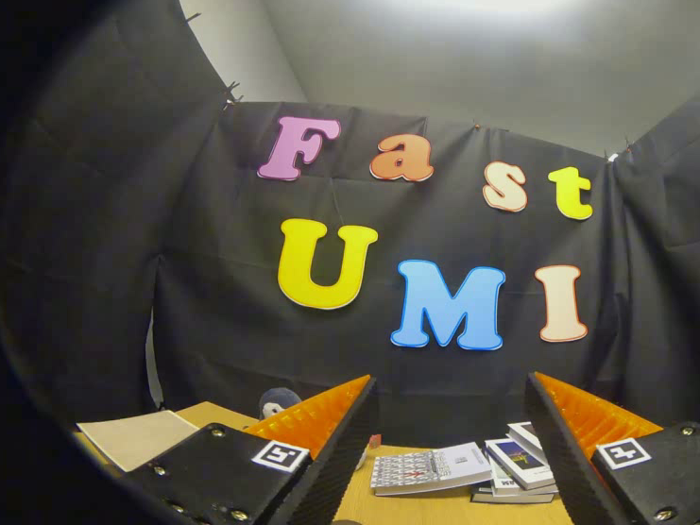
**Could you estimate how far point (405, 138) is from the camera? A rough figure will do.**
It's roughly 1.12 m from the lens.

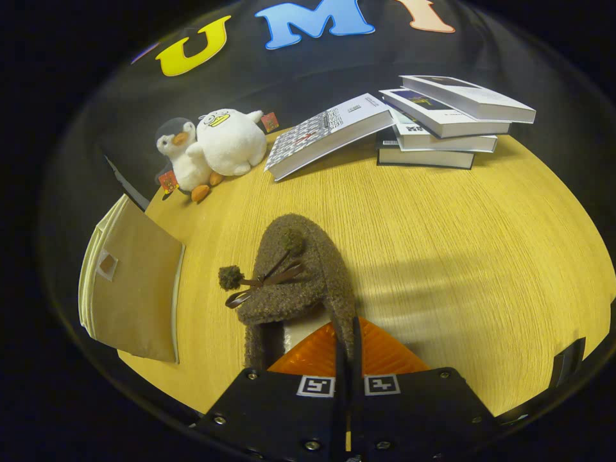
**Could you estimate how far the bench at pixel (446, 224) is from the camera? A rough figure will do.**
It's roughly 0.22 m from the lens.

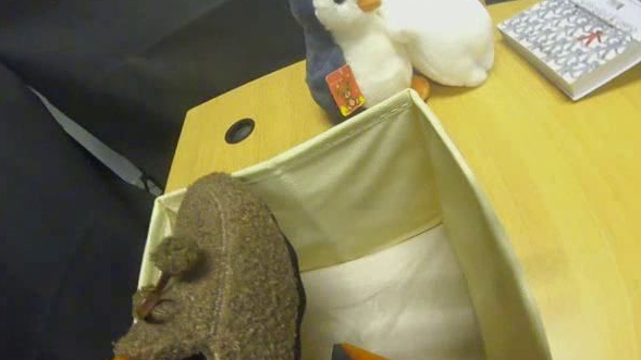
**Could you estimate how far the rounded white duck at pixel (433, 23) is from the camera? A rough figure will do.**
It's roughly 0.34 m from the lens.

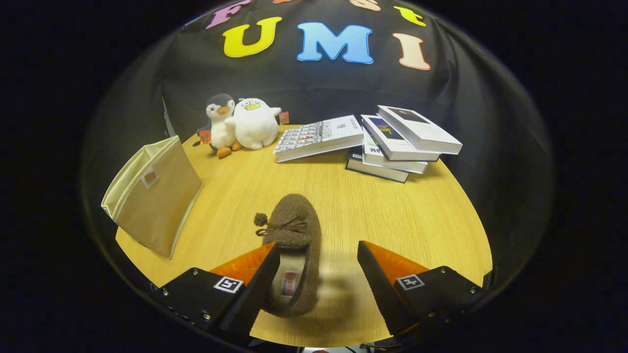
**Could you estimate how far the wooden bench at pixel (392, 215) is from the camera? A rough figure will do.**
It's roughly 0.30 m from the lens.

